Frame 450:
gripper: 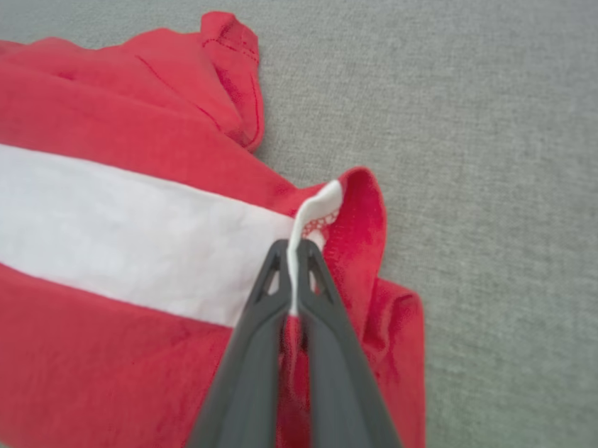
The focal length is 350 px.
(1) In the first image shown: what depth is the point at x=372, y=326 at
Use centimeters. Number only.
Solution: 9.4
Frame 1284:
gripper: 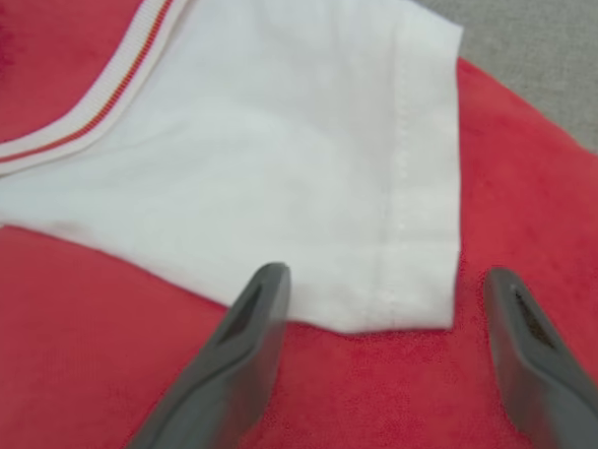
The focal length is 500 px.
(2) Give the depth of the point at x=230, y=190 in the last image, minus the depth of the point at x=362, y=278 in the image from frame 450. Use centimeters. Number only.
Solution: 2.3
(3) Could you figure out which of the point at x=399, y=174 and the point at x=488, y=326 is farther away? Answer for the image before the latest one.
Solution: point at x=399, y=174
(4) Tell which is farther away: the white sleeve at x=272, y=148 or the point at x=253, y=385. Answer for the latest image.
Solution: white sleeve at x=272, y=148
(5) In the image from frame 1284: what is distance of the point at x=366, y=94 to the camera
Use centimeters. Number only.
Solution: 11.5
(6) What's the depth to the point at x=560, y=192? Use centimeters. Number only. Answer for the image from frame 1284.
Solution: 10.3
